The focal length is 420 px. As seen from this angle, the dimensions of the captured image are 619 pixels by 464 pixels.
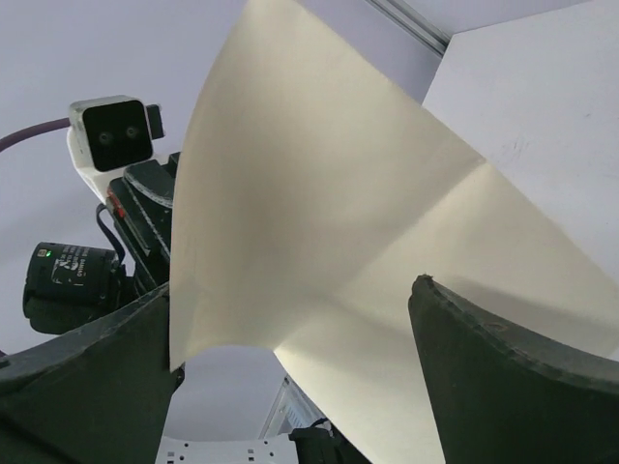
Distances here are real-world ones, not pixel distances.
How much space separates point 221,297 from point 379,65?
0.79 m

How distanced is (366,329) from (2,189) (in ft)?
2.26

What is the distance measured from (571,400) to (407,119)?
0.10 meters

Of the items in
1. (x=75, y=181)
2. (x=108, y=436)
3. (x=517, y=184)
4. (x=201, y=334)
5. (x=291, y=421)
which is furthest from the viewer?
(x=291, y=421)

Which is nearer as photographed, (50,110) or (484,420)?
(484,420)

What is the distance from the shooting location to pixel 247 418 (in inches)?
36.54

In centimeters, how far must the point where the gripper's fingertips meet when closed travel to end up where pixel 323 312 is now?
2.2

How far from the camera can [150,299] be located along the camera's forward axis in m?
0.12

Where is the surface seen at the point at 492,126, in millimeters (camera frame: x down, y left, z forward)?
(-171, -296, 678)

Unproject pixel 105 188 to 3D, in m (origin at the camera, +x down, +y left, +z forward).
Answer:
(-0.028, 0.131, 0.265)

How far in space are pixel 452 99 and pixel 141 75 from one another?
550 millimetres

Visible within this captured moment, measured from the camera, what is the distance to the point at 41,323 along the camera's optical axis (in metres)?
0.29

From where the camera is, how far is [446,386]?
0.11 metres

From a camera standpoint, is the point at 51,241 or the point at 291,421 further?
the point at 291,421

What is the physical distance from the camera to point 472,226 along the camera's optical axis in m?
0.15

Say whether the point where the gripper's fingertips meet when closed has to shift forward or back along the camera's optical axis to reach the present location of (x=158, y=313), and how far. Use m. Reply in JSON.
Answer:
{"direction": "back", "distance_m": 0.035}

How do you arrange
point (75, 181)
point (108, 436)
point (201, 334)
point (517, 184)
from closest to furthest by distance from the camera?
point (108, 436), point (201, 334), point (517, 184), point (75, 181)

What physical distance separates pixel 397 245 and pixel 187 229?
76 mm

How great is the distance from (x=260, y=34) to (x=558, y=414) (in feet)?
0.43

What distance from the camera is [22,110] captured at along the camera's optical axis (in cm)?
62.0

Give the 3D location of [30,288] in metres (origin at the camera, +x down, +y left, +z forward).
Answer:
(0.038, 0.189, 0.278)

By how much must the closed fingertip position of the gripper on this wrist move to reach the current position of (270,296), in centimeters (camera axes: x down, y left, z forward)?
(0.5, 1.1, 0.9)

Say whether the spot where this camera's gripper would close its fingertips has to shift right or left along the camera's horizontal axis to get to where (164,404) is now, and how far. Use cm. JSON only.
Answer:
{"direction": "left", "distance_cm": 3.8}

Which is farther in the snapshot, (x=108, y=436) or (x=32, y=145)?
(x=32, y=145)

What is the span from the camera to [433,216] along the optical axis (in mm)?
153

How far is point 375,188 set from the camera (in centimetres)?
15.1

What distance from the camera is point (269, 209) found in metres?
0.15
